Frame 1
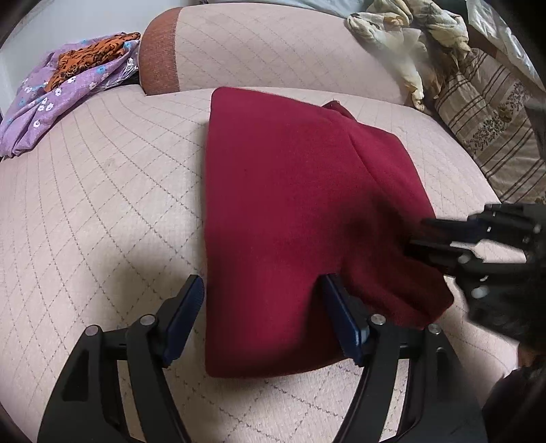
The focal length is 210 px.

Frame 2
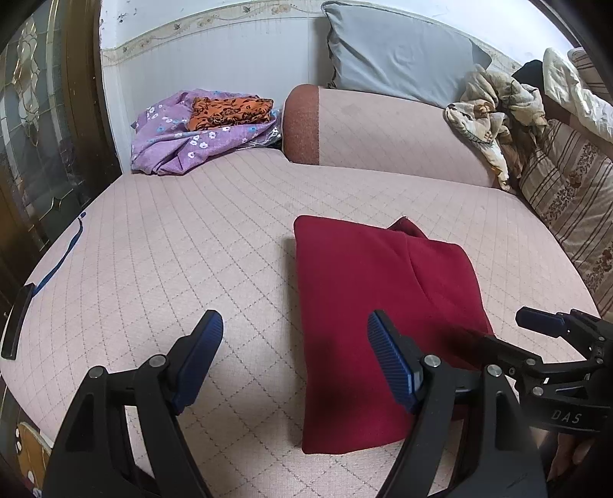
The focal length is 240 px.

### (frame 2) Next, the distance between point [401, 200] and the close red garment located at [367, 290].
about 0.32 m

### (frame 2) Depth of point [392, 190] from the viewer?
about 0.49 m

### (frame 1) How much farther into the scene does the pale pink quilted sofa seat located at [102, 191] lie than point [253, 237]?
about 0.06 m

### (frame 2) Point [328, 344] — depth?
about 0.17 m

